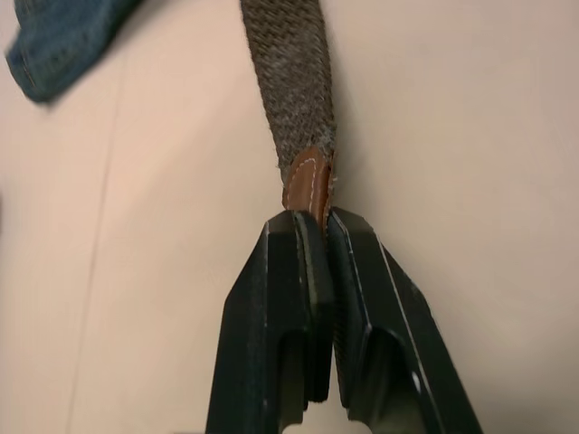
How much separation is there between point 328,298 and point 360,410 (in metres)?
0.023

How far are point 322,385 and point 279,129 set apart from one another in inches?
2.88

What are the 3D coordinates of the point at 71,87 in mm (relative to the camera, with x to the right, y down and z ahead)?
(-185, -110, 301)

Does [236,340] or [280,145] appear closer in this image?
[236,340]

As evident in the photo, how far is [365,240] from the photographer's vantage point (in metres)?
0.072

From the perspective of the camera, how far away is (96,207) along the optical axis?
228 mm

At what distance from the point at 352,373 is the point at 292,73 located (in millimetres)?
89

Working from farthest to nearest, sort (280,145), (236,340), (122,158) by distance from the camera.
1. (122,158)
2. (280,145)
3. (236,340)

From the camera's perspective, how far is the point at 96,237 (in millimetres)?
221

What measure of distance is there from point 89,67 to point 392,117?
0.270 meters

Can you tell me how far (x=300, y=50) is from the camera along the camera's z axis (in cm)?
11.5

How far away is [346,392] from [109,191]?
0.204 metres

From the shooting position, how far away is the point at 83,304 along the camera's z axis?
0.708ft

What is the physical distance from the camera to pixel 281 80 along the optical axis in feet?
0.374

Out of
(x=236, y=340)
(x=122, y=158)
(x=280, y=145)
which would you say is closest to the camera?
(x=236, y=340)

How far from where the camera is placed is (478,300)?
0.095 metres

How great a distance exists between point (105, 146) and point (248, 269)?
0.707 ft

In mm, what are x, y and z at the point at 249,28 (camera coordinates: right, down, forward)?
(-14, -65, 123)

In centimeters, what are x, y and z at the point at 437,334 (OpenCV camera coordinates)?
(2.5, 2.0, 6.0)

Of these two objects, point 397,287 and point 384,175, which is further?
point 384,175

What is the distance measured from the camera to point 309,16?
117 millimetres

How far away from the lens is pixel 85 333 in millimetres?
210

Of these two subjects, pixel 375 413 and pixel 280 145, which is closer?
pixel 375 413
